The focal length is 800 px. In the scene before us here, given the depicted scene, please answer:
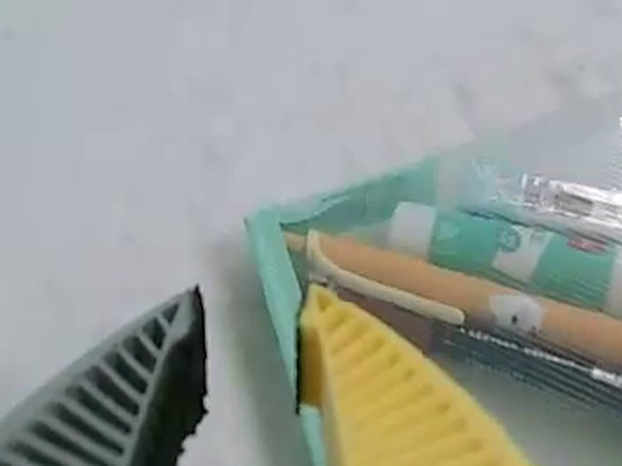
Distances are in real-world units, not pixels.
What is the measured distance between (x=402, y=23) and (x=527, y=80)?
0.052m

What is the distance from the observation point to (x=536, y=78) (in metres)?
0.273

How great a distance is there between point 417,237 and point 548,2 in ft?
0.384

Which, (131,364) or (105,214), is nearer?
(131,364)

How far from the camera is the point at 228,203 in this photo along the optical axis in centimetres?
26.6

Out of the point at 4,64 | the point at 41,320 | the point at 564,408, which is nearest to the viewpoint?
the point at 564,408

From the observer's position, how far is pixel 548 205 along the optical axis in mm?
229

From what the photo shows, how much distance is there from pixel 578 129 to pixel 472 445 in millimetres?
181

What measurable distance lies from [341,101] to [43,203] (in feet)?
0.368

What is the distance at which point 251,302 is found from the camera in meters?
0.247

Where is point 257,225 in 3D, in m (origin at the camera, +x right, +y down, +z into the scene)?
(-0.017, -0.002, 0.245)

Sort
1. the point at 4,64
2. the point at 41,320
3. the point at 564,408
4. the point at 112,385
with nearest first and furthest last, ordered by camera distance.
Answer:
the point at 112,385 → the point at 564,408 → the point at 41,320 → the point at 4,64

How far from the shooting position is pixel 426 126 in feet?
0.885

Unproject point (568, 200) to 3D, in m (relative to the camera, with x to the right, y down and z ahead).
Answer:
(0.072, -0.010, 0.232)

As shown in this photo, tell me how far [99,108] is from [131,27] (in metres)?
0.042

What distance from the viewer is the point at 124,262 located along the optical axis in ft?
0.855

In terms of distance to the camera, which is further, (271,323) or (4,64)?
(4,64)

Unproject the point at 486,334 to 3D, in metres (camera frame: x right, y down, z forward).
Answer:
(0.045, 0.026, 0.213)

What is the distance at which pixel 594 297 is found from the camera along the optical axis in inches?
8.39

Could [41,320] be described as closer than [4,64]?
Yes

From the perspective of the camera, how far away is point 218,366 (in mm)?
238

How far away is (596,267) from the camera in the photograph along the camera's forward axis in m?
0.214

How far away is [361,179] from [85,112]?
112 mm
